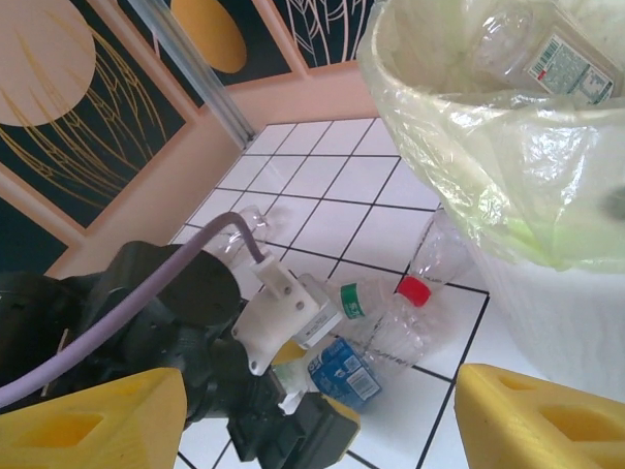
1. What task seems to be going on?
Putting plastic bottles into a bin
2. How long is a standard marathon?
About 42.2 kilometres
3. Guess how far the bin at (x=518, y=191) is from the lens. [cm] Roughly is fine.
14 cm
4. I want the one farther from the camera, the blue-labelled bottle at (x=344, y=372) or point (x=302, y=187).
Point (x=302, y=187)
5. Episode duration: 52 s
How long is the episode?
52 seconds
6. Does the red cap at (x=414, y=290) sit beyond the 60 cm mark from the camera?
No
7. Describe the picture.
A black robot arm with a purple cable reaches towards plastic bottles on white tiles, beside a white bin with a pale green liner, with yellow gripper fingers in the foreground and a dark patterned wall behind.
8. At what distance from the camera does point (x=274, y=98) appear (cm)? Roughly is fine.
85 cm
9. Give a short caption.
A robot arm works among plastic bottles on a tiled surface next to a lined bin.
